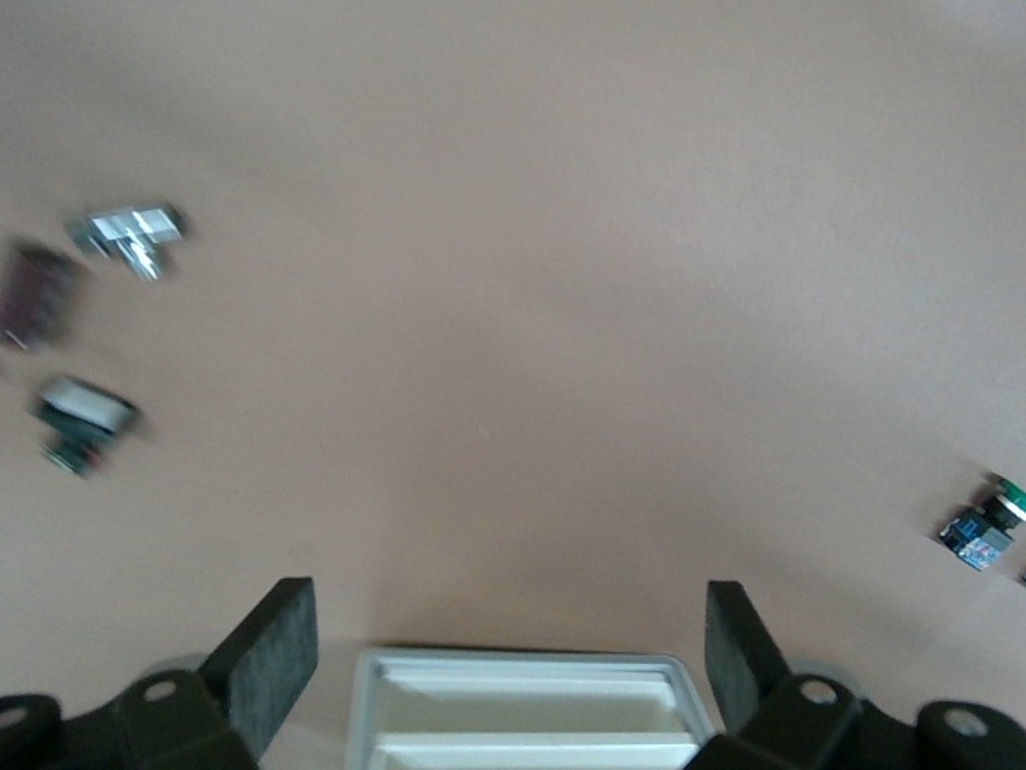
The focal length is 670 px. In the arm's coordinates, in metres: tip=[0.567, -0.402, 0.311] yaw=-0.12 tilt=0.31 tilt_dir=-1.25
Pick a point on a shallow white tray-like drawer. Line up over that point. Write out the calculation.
Shallow white tray-like drawer: pixel (431, 709)
Spot straight below the gripper: (473, 294)
Gap right in the image ≈ -0.056 m
Gap up in the image ≈ -0.341 m
Image right, in the arm's axes = (cos(yaw), sin(yaw)) = (cos(-0.12), sin(-0.12)) = (0.993, -0.120)
Image up, in the arm's axes = (-sin(yaw), cos(yaw)) = (0.120, 0.993)
Move = gap right * image right + gap up * image up = -0.056 * (0.993, -0.120) + (-0.341) * (0.120, 0.993) = (-0.097, -0.332) m
Target = tip + move = (0.567, -0.402) + (-0.097, -0.332) = (0.470, -0.734) m
Distance to move = sqrt((-0.097)^2 + (-0.332)^2) = 0.346 m
Lined up to begin with (within 0.02 m)? 0.346 >= 0.02, so no
